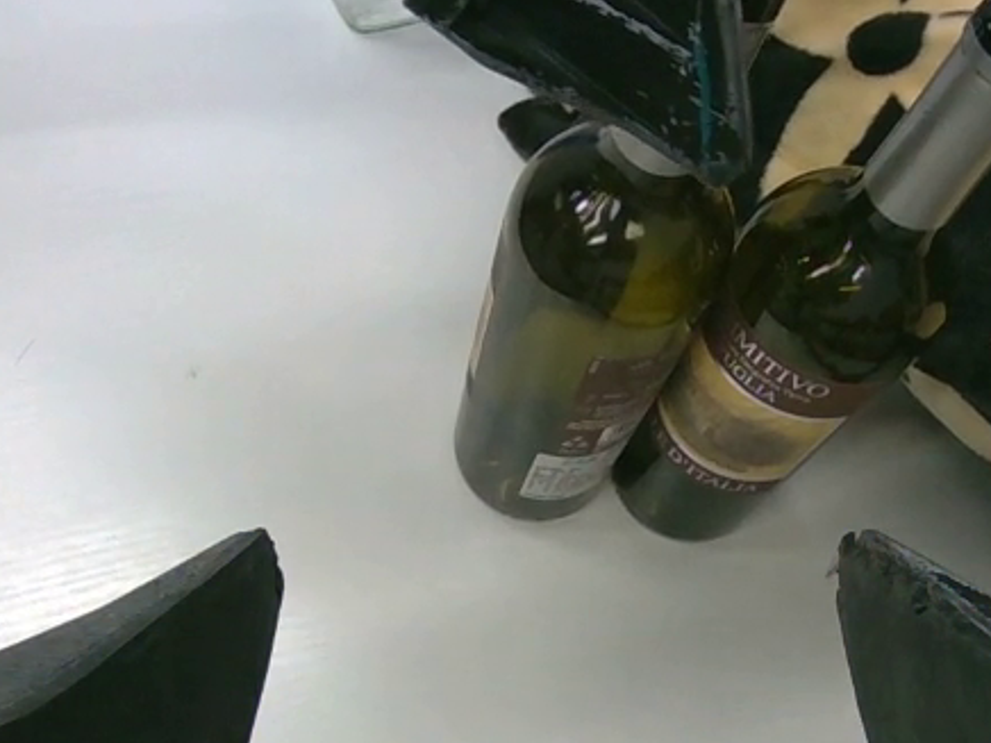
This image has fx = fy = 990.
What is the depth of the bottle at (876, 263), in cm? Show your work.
True size ≈ 6.3 cm
Edges: (763, 200), (938, 298)
Size in the image = √((938 - 763)² + (298 - 200)²) = 201 px
Depth = focal length · true size / size in the image = 990 · 6.3 / 201 = 31.0 cm
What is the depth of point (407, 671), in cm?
42.2
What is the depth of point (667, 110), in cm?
22.0
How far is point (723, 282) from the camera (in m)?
0.33
